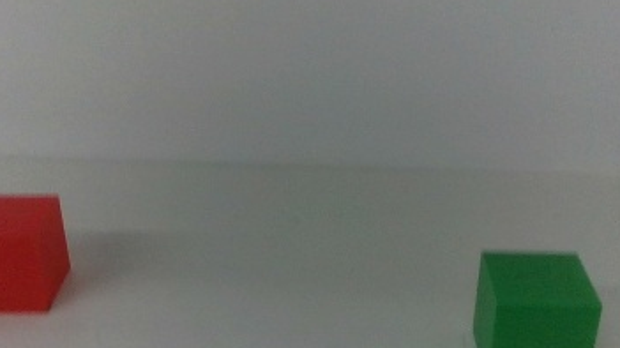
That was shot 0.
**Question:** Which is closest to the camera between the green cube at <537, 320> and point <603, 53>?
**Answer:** I'd say the green cube at <537, 320>.

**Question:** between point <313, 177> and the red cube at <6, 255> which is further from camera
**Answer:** The more distant is point <313, 177>.

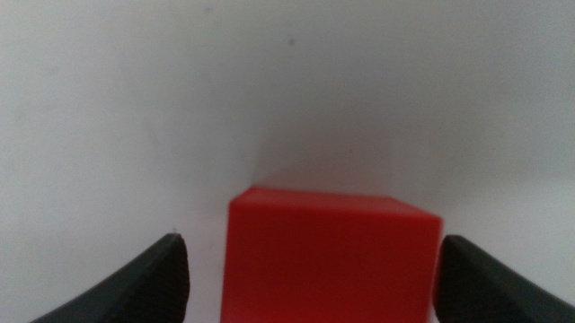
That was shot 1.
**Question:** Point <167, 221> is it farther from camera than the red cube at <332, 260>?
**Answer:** Yes.

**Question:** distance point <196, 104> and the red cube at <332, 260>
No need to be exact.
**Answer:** Roughly 67mm in a straight line.

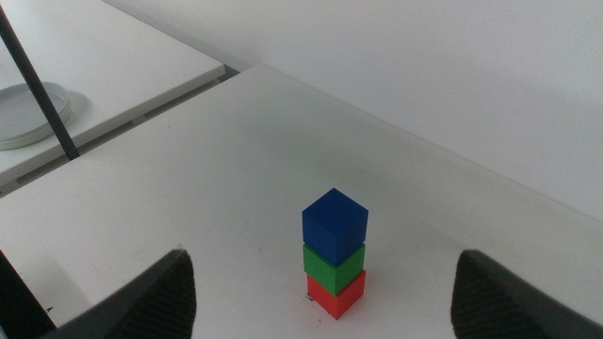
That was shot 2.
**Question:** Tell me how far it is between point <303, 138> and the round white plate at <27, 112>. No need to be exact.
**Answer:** 525mm

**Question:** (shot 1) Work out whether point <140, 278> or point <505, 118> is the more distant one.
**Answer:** It would be point <505, 118>.

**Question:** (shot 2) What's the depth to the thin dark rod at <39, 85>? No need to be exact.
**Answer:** I'd estimate 633mm.

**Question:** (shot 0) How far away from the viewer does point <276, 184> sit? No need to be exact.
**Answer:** The camera is 612mm from point <276, 184>.

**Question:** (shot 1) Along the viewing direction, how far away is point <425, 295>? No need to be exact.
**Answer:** Estimated at 106mm.

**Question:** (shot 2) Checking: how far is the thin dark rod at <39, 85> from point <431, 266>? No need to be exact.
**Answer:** Somewhere around 616mm.

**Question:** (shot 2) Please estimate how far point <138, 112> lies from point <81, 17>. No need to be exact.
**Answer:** The distance is about 503mm.

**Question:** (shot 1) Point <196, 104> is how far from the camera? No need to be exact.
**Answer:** Looks like 134mm.

